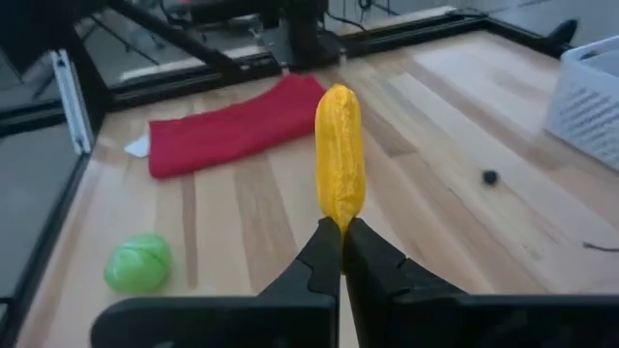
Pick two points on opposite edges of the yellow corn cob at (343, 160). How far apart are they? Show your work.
Real span ≈ 1.5 cm
Edge pixels: (317, 161), (362, 160)
Span in pixels = √((362 - 317)² + (161 - 160)²) = 45 px
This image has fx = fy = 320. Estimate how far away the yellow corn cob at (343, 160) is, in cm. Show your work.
Depth = focal length × real span / span in pixels = 320 × 1.5 / 45 = 10.7 cm
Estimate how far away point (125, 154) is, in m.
0.419
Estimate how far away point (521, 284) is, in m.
0.236
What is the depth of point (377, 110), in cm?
44.0
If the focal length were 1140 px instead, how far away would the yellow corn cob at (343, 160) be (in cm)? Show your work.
Depth = focal length × real span / span in pixels = 1140 × 1.5 / 45 = 38.0 cm
